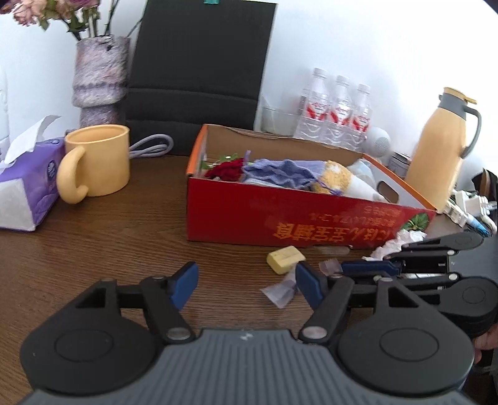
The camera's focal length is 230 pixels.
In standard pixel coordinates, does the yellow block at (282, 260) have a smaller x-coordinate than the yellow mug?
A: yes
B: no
B
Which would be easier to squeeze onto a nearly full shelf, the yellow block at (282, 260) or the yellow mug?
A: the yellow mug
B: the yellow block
B
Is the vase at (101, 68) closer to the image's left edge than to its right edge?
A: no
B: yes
B
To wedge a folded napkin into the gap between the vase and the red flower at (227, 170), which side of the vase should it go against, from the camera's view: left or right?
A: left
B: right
B
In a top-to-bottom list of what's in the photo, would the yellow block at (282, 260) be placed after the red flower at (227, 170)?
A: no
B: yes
B
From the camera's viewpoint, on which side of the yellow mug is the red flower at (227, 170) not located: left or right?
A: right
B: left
B
